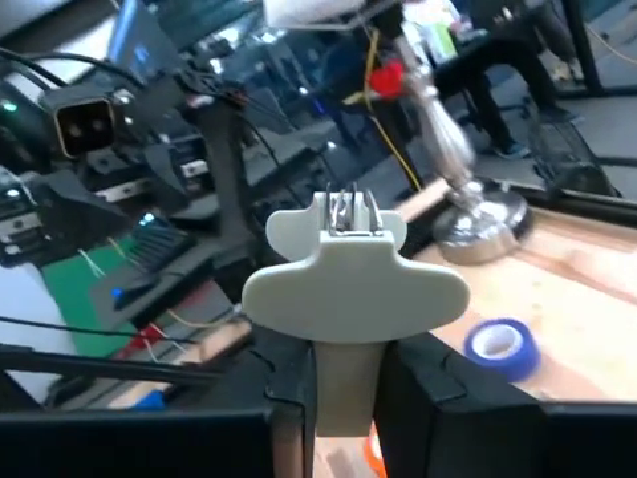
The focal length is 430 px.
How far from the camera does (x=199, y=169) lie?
418mm

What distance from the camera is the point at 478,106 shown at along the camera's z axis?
2.814m

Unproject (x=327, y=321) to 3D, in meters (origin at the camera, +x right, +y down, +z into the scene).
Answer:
(0.001, 0.015, 0.076)

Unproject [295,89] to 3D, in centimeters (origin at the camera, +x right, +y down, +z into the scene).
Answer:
(-19.9, -125.6, 360.1)

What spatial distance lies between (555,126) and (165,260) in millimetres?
1518

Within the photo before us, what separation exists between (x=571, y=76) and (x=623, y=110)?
0.902 metres

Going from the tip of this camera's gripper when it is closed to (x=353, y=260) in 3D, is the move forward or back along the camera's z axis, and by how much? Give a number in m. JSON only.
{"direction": "back", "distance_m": 0.036}

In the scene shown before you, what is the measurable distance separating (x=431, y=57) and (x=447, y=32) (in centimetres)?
14.3

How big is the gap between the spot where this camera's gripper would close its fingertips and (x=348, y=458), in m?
0.356

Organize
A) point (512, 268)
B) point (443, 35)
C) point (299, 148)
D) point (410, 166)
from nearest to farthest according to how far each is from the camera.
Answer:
point (512, 268), point (299, 148), point (443, 35), point (410, 166)

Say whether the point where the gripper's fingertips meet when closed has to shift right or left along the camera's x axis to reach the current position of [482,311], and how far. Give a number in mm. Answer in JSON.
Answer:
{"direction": "right", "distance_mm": 178}

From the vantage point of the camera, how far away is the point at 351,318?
7.6 cm

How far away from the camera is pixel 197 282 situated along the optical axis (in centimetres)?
104.1

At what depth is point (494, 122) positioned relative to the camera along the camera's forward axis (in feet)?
9.296

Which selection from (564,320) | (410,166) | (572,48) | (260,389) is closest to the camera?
(260,389)

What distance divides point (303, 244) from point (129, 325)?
98.0 cm

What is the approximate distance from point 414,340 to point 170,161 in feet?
1.090

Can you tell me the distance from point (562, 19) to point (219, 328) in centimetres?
322.2

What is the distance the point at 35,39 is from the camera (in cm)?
283.6

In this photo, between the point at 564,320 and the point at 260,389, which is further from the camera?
the point at 564,320

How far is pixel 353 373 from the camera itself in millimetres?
86

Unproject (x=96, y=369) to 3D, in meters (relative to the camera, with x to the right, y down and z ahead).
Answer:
(-0.298, 0.175, 0.559)

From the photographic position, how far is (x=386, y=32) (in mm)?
500

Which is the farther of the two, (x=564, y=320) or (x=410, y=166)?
(x=410, y=166)

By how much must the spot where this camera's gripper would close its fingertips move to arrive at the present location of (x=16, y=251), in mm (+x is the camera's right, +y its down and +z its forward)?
(-226, -10, 191)

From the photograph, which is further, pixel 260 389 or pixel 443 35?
pixel 443 35

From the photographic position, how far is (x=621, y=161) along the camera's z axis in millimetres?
2187
